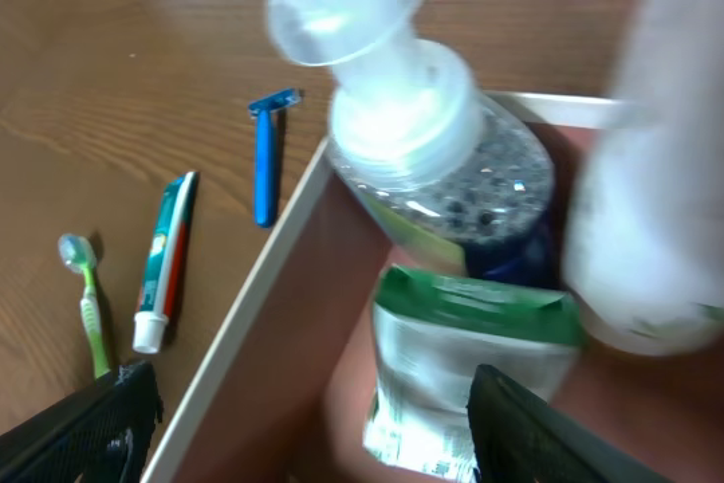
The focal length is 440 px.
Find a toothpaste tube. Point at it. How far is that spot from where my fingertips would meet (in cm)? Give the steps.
Where the fingertips would meet: at (306, 399), depth ≈ 9.5 cm
Toothpaste tube: at (157, 295), depth ≈ 29.2 cm
Forward = object depth - fingertip depth = 29.2 - 9.5 = 19.7 cm
Right of the fingertips ≈ -10.0 cm
Down from the fingertips ≈ 0.3 cm
Straight-line distance = √(forward² + right² + down²) = √(19.7² + (-10.0)² + 0.3²) = 22.1 cm
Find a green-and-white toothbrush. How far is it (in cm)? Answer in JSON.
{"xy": [74, 246], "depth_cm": 36.5}
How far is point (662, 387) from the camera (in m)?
0.163
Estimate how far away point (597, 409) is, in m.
0.170
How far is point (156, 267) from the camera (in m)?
0.303
